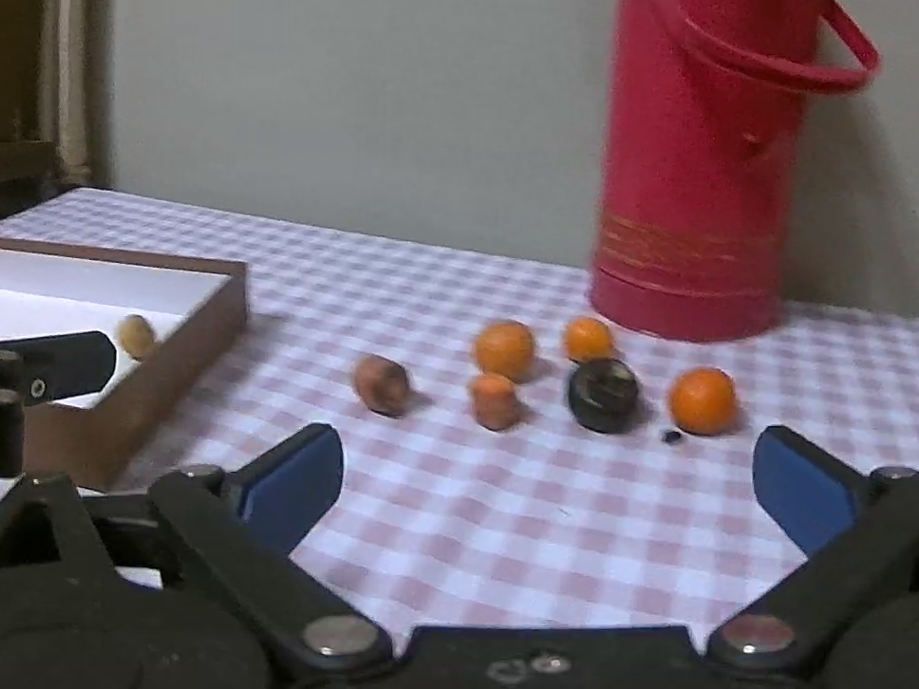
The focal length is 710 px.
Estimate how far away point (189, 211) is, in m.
0.70
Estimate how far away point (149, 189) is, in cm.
81.2
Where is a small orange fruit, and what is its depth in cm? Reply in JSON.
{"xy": [703, 399], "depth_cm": 36.9}
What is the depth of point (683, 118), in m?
0.46
